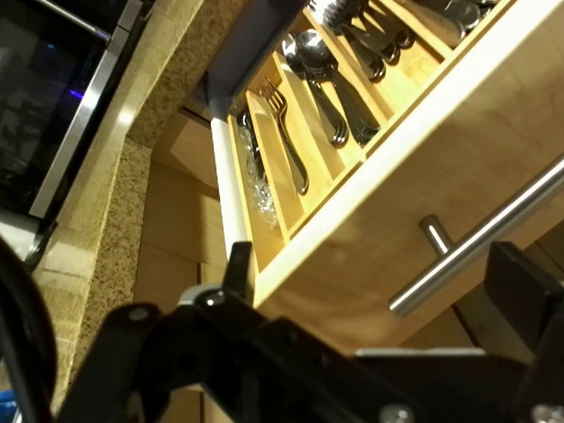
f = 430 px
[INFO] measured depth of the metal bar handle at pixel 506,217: 19 cm
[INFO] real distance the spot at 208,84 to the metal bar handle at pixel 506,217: 52 cm
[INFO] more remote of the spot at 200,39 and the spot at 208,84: The spot at 208,84
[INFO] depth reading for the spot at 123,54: 89 cm
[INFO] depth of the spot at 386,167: 20 cm
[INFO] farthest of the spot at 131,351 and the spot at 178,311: The spot at 178,311
